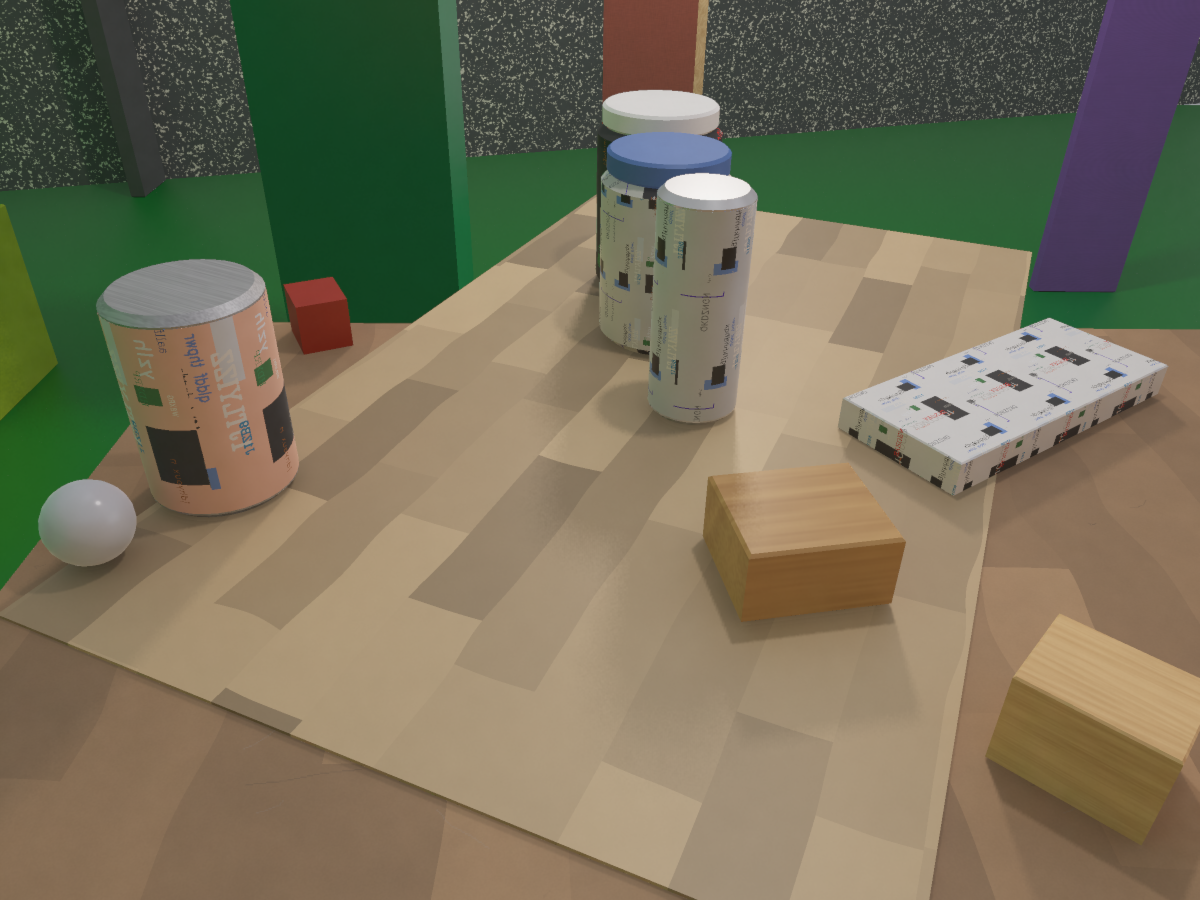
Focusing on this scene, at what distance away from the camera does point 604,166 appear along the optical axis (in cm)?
66.9

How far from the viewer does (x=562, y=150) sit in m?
3.969

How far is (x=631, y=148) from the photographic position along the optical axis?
587 millimetres

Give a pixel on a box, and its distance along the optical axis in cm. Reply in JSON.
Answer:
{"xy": [999, 402], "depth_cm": 54.0}

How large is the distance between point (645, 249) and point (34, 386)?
2130 mm

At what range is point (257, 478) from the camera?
471 millimetres

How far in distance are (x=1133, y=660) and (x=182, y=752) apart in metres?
0.351

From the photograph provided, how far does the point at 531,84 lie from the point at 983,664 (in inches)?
147.97

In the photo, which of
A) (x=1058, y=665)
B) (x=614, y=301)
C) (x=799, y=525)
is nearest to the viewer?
(x=1058, y=665)

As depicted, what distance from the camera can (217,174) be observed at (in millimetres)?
3620

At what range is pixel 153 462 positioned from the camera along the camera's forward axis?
45.8 cm

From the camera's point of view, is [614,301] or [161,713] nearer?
[161,713]

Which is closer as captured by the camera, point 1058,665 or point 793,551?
point 1058,665

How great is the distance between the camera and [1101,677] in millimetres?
335

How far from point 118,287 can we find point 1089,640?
438 mm

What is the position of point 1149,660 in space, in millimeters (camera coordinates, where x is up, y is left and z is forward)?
(-76, -198, 342)

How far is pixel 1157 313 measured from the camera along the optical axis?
2665 mm

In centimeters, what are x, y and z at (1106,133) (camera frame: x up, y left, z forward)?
(84.5, -135.2, 253.3)
